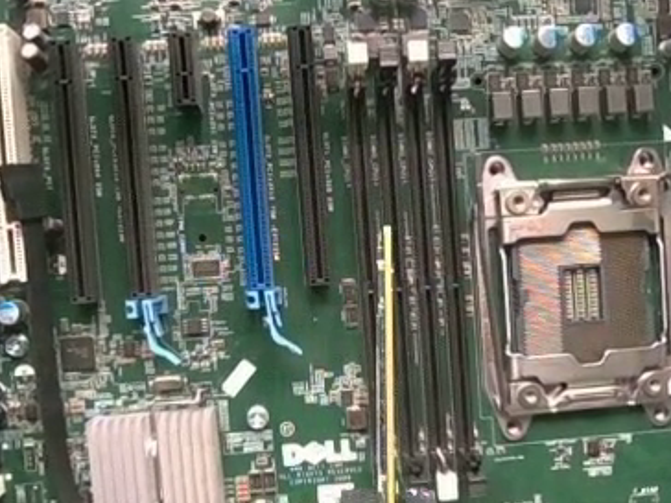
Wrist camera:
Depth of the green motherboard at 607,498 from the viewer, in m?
Approx. 0.27 m.
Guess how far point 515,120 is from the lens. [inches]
Approx. 10 in.
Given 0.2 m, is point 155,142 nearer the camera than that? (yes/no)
No.
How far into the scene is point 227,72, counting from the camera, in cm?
Approx. 26 cm.
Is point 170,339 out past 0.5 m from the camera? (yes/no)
No.
